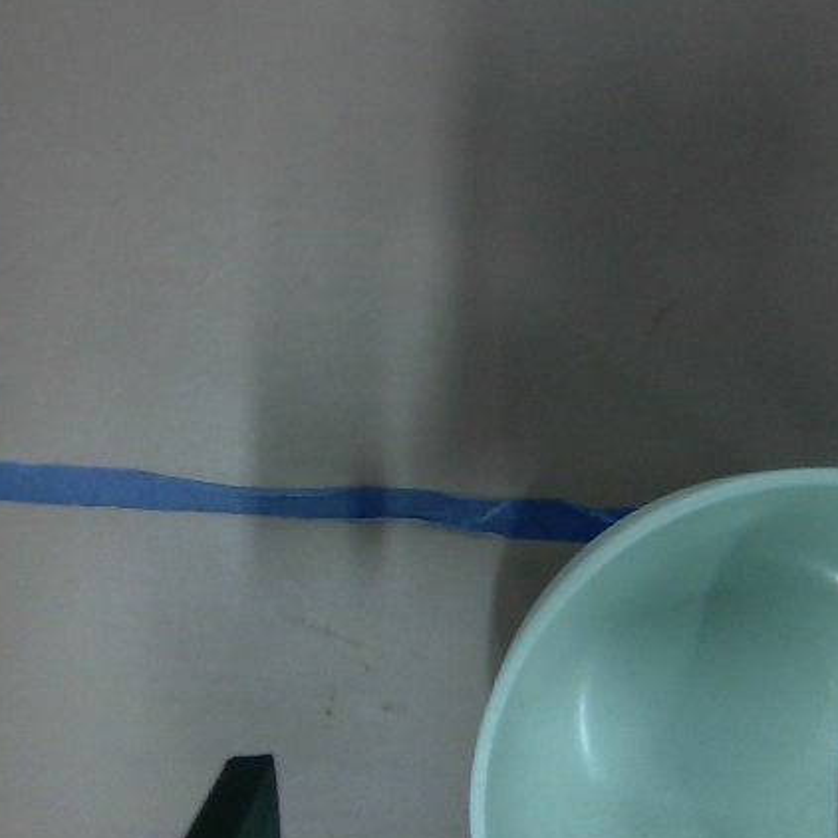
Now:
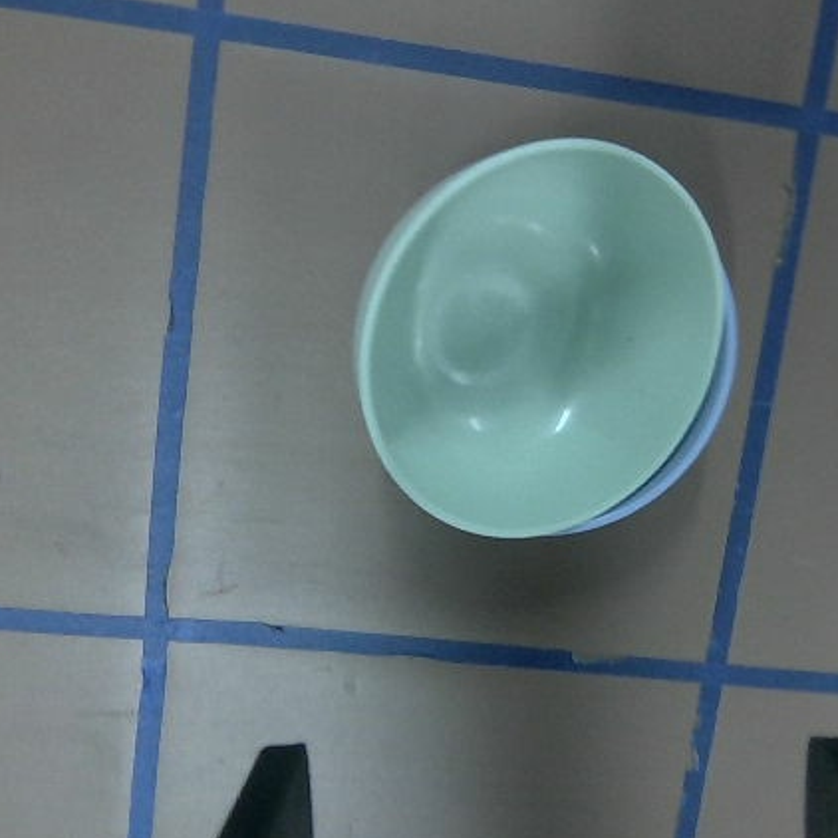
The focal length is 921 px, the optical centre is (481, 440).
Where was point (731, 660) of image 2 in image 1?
out of view
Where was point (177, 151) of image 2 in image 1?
out of view
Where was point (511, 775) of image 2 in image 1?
out of view
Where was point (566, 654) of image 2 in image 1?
out of view
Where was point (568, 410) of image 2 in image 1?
out of view
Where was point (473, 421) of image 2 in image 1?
out of view
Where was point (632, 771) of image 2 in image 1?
out of view
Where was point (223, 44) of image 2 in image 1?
out of view
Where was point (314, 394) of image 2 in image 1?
out of view
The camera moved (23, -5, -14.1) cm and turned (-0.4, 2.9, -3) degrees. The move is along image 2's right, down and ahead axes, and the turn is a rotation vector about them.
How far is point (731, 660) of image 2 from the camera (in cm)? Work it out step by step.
In image 1: out of view, so can't triangulate
Depth by eye ≈ 40.8 cm
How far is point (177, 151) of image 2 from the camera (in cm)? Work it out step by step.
In image 1: out of view, so can't triangulate
Depth by eye ≈ 35.4 cm
